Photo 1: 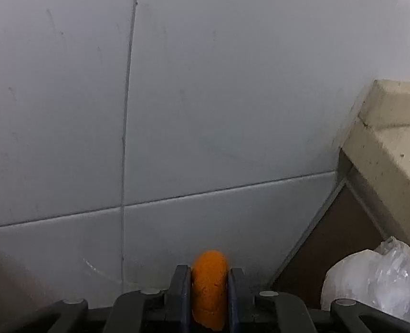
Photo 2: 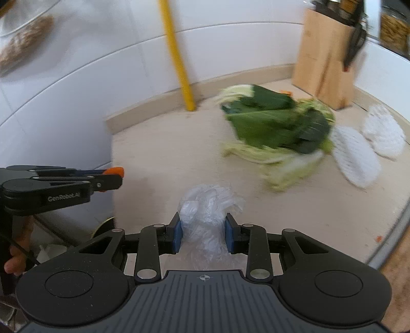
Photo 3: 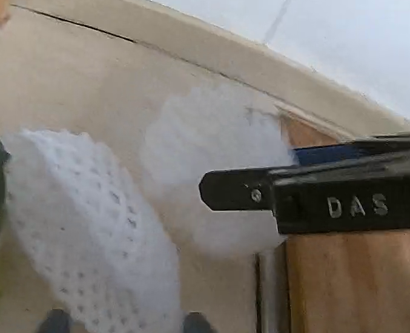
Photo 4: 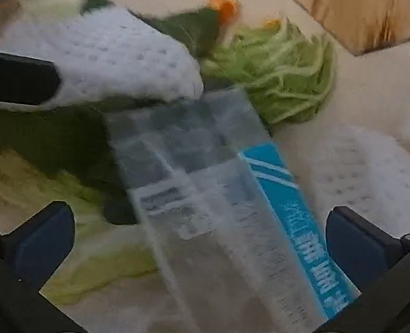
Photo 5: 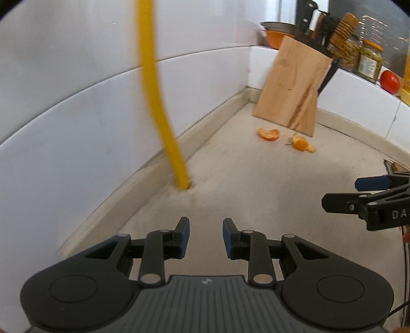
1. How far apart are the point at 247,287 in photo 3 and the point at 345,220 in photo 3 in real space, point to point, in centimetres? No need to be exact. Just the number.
13
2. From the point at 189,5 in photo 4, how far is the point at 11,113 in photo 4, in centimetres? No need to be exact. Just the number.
21
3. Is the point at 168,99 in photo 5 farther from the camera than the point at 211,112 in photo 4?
yep
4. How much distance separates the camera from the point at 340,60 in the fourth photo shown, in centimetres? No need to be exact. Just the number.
31
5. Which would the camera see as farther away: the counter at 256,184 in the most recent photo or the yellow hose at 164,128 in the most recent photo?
counter
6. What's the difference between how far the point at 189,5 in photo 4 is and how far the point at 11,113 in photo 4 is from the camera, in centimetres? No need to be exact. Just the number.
16
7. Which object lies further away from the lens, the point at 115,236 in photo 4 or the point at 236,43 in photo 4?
point at 236,43 in photo 4
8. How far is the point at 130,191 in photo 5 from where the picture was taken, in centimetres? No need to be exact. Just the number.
21
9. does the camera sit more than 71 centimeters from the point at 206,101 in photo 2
nope
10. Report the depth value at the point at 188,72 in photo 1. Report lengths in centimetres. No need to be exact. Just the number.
20
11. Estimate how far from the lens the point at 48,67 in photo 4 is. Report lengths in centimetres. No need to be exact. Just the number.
16
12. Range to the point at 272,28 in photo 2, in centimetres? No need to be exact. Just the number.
35
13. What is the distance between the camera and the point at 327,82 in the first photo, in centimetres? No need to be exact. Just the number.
25
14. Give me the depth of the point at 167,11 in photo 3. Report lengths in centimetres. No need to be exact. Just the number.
40
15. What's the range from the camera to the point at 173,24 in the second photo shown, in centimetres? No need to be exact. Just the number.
29
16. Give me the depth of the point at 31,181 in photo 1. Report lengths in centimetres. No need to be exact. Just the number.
22
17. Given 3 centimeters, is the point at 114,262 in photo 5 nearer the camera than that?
nope
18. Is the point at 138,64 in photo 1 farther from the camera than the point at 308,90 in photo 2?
nope
